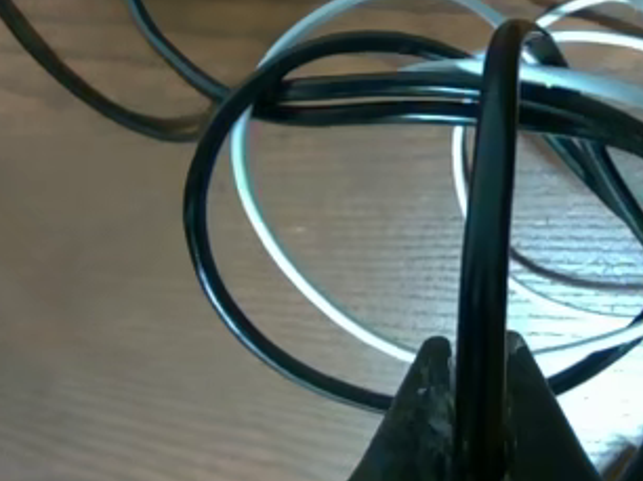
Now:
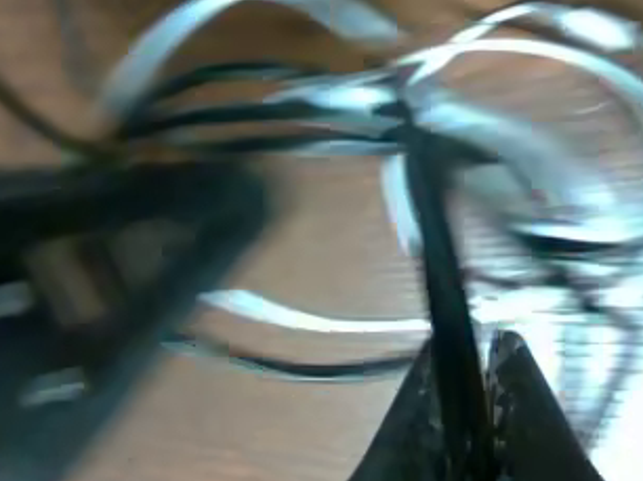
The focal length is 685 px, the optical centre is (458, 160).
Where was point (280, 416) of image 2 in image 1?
[312, 402]
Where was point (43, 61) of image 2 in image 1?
[86, 24]
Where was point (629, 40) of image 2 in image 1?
out of view
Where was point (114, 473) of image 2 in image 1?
[133, 450]
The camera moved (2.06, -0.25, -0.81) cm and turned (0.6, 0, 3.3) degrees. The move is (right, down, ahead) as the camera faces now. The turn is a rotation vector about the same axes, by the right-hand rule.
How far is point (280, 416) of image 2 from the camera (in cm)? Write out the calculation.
In image 1: (312, 402)
Lens distortion: small
With the camera's turn undone = (312, 402) rotated by (-0.6, 0, -3.3) degrees = (326, 418)
Disparity in x = 326 − 280 = 46 px
Pixels from centre = 326 − 458 = -132 px
Depth = (focal length × move right − pixels from centre × move ahead) ÷ disparity = (685 × 2.06 − (-132) × (-0.81)) ÷ 46 = (1411.1 − 106.92) ÷ 46 = 1304.18 ÷ 46 = 28.4 cm
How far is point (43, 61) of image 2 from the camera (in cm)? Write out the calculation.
In image 1: (86, 24)
Lens distortion: small
With the camera's turn undone = (86, 24) rotated by (-0.6, 0, -3.3) degrees = (80, 53)
Disparity in x = 80 − 43 = 37 px
Pixels from centre = 80 − 458 = -378 px
Depth = (focal length × move right − pixels from centre × move ahead) ÷ disparity = (685 × 2.06 − (-378) × (-0.81)) ÷ 37 = (1411.1 − 306.18) ÷ 37 = 1104.92 ÷ 37 = 29.9 cm
